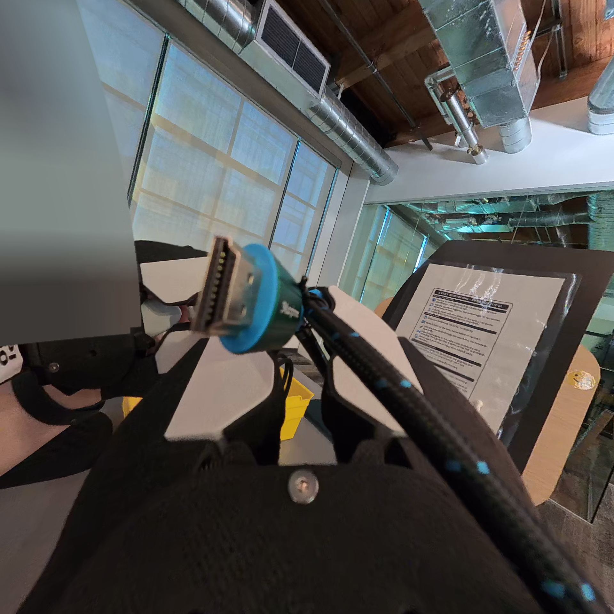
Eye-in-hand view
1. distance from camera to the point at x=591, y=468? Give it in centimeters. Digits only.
264.9
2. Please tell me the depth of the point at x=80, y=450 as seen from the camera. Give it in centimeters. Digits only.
34.3
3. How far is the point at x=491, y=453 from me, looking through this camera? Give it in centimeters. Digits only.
5.9
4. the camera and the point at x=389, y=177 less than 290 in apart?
yes
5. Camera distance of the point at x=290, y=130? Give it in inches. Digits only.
123.7
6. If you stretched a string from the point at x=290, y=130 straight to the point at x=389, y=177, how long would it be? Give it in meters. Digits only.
1.375
